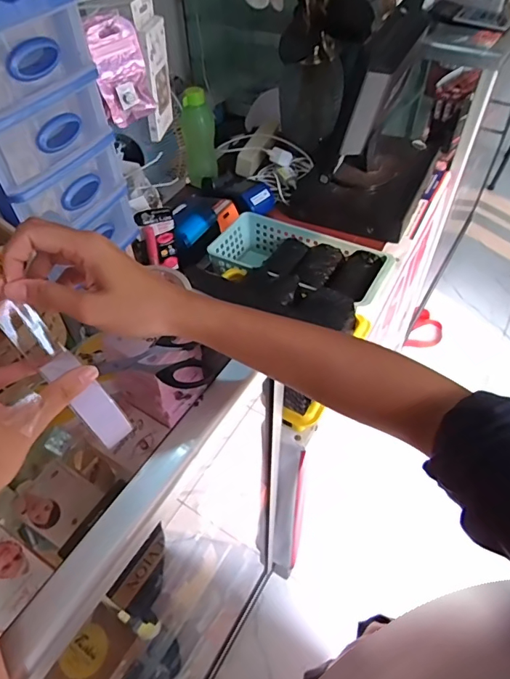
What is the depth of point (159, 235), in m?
0.657
